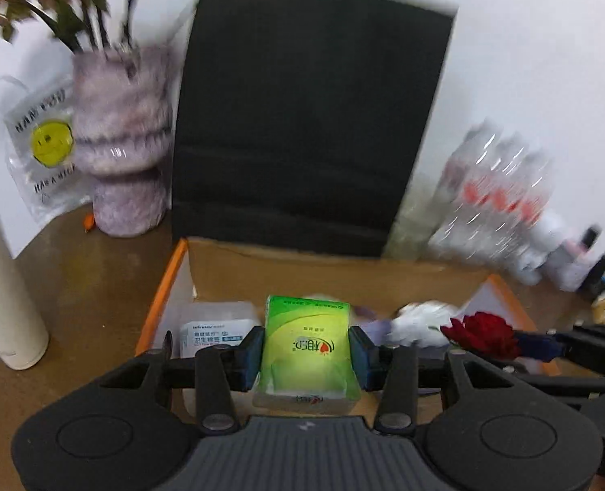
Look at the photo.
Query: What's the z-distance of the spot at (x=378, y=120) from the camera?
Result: 27.2 centimetres
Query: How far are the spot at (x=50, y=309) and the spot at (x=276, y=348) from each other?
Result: 27.1 centimetres
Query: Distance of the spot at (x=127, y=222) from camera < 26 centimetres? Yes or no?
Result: no
